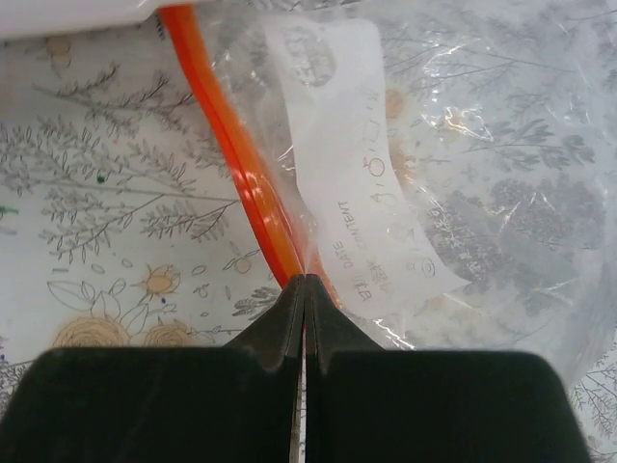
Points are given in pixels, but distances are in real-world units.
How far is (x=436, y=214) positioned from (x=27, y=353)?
25.8cm

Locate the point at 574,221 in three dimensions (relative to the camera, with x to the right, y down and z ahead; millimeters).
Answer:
(197, -11, 279)

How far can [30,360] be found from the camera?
0.21 meters

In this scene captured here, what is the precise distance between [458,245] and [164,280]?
192 millimetres

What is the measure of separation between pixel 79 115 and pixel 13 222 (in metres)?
0.07

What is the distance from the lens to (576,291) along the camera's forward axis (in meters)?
0.29

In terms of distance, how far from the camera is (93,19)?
0.344 feet

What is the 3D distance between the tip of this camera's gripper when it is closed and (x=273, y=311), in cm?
4.7

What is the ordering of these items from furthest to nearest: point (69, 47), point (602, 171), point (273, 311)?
point (602, 171) > point (69, 47) > point (273, 311)

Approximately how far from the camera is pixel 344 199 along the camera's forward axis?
207mm

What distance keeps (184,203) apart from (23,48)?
0.11 meters

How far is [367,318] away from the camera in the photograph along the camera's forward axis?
0.24m

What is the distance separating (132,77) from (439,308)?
237 millimetres

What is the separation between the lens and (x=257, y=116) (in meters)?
0.22

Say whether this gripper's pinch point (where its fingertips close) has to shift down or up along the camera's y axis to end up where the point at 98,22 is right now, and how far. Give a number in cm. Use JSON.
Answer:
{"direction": "up", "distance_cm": 7.9}

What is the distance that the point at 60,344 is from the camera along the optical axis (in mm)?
211

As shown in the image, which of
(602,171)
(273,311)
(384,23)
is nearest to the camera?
(273,311)

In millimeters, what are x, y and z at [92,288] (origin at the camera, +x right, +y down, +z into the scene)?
(-122, 30, 211)

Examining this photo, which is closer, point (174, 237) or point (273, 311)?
point (273, 311)

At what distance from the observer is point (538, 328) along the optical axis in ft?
0.94

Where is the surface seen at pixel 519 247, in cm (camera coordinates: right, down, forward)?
(15.2, 0.8, 27.1)

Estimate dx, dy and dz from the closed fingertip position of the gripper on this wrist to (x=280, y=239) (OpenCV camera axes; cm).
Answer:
(-1.0, -1.8, -0.3)

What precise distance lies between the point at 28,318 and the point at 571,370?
1.249 ft

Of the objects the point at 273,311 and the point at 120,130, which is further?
the point at 120,130

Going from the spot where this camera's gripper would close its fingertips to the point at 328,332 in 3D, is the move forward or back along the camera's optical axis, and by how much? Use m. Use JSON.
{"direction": "back", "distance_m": 0.061}

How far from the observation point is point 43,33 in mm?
105

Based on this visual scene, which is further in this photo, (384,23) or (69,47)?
(384,23)
